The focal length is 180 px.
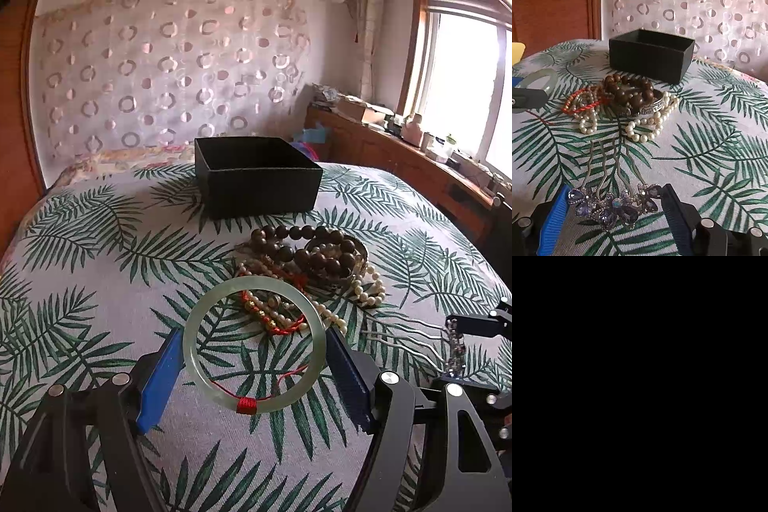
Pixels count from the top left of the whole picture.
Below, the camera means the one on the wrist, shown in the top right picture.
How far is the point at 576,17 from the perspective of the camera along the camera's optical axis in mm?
1046

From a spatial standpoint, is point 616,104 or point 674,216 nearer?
point 674,216

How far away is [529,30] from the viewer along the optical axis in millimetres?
755

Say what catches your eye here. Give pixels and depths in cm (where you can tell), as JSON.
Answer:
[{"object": "purple jewelled hair comb", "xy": [614, 205], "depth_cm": 10.5}, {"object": "red cord bracelet", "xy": [582, 105]}]

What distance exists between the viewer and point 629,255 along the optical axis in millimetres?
98

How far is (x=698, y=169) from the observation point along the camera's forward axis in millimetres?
158

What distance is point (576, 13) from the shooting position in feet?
3.409

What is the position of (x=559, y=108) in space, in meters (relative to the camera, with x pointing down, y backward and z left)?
(-0.027, -0.212, 0.102)

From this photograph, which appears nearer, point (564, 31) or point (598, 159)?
point (598, 159)

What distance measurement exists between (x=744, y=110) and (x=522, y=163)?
0.306m

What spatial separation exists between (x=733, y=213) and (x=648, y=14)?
2240 millimetres

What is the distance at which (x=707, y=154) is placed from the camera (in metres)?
0.173

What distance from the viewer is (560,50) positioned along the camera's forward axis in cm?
40.4

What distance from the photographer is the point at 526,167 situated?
0.463 ft

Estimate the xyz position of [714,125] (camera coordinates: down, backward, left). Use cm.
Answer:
(-0.5, -21.0, -9.3)

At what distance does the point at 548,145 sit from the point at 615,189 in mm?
85

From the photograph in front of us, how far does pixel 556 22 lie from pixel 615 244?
1228mm
